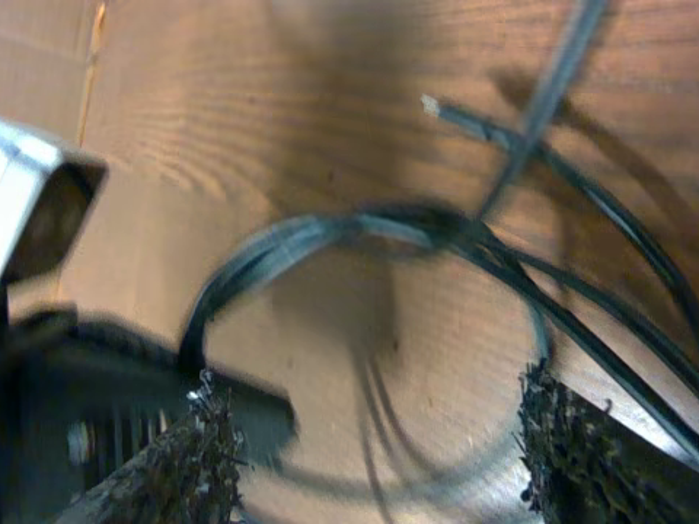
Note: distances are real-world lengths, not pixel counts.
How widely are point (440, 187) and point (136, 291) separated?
349mm

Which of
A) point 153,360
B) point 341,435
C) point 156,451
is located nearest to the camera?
point 156,451

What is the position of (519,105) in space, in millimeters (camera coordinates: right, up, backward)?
(55, 51, -152)

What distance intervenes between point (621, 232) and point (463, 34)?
95 mm

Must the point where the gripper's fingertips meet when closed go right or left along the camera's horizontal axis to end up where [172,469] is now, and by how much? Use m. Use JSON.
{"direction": "left", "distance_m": 0.029}

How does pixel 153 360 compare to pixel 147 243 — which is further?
pixel 147 243

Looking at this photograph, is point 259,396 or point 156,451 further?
point 259,396

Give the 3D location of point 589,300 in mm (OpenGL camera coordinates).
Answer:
(67, -11, -130)

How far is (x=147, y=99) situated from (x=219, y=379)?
1.288 ft

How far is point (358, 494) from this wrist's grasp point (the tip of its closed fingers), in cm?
11.4

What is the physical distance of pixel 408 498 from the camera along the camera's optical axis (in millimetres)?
172

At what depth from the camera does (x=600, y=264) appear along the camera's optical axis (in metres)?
0.128

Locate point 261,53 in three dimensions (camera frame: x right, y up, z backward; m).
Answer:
(-0.055, 0.130, -0.293)

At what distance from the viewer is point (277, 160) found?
0.265 meters

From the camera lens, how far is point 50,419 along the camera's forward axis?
0.131 meters

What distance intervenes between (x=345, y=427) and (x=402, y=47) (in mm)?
163

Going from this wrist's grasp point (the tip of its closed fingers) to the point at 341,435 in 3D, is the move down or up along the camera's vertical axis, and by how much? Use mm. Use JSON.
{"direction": "down", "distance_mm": 40}

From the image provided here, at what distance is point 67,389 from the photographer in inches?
5.19

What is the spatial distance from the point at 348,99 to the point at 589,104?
0.379ft

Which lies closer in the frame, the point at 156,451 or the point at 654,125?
the point at 156,451

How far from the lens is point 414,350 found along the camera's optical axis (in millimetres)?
176

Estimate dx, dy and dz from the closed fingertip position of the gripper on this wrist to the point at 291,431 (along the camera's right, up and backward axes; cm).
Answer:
(-2.2, -2.4, -6.8)

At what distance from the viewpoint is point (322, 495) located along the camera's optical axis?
208 mm

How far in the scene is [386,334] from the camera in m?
0.189

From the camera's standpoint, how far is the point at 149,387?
14.2cm

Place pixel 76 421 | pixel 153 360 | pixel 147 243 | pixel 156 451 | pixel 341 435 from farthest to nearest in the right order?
pixel 147 243, pixel 341 435, pixel 153 360, pixel 76 421, pixel 156 451

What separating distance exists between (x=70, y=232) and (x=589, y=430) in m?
0.158
